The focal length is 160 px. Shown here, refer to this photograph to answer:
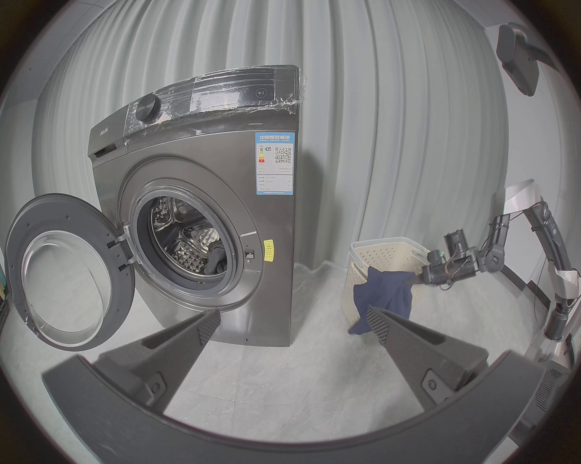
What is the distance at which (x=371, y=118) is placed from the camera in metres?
0.624

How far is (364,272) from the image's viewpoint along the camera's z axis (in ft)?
1.666

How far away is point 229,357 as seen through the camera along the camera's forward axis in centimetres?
48.7

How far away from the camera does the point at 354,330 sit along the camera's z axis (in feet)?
1.601

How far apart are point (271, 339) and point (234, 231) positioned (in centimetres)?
43.6

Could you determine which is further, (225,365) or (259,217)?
(225,365)

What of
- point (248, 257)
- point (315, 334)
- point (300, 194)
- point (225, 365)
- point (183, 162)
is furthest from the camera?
point (300, 194)

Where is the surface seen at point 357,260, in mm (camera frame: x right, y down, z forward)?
(247, 106, 546)

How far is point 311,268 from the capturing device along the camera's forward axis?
100.8 cm

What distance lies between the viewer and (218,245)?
540mm

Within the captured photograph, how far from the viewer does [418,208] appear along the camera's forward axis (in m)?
0.905

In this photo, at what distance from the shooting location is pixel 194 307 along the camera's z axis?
1.420 ft

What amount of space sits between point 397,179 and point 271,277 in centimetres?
96.6

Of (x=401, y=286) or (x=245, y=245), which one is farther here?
(x=401, y=286)

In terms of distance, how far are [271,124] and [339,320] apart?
785 mm

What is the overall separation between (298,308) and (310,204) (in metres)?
0.553

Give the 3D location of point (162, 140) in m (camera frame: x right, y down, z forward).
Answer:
(-0.250, -0.178, 0.224)

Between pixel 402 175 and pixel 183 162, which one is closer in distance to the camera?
pixel 183 162

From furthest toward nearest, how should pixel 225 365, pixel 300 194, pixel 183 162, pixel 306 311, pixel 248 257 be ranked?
pixel 300 194 → pixel 306 311 → pixel 225 365 → pixel 248 257 → pixel 183 162

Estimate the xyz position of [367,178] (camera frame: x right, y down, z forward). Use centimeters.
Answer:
(40.7, -28.1, 75.6)

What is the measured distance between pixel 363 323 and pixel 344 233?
57.9 cm

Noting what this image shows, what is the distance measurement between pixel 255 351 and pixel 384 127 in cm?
124.8

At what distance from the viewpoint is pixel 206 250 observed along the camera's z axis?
2.236 feet
